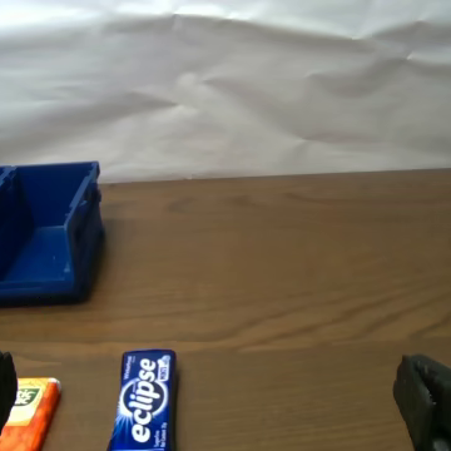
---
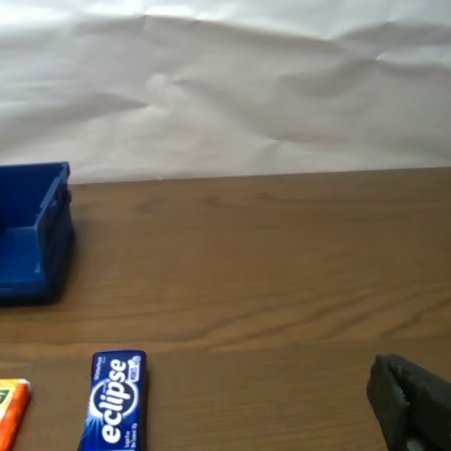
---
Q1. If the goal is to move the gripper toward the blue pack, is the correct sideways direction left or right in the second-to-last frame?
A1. left

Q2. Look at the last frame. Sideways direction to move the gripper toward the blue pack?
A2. left

